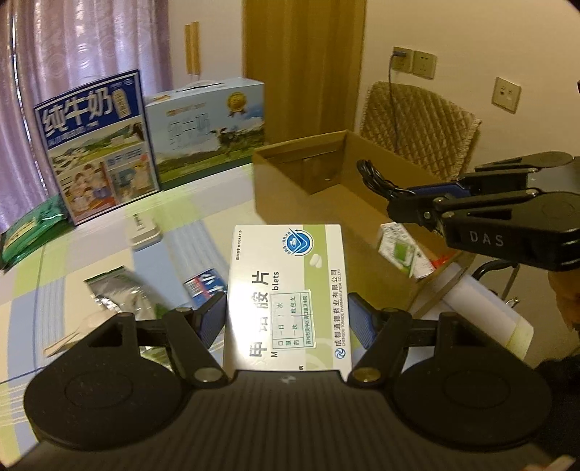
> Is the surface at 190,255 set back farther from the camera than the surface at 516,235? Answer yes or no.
Yes
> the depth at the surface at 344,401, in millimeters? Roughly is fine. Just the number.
51
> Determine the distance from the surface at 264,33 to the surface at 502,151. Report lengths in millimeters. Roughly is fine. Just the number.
781
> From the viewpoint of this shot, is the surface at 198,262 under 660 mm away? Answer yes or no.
Yes
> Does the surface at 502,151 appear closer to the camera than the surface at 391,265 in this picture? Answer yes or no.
No
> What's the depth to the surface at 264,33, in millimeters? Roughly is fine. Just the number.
603
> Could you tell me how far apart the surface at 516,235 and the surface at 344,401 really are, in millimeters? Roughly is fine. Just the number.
103
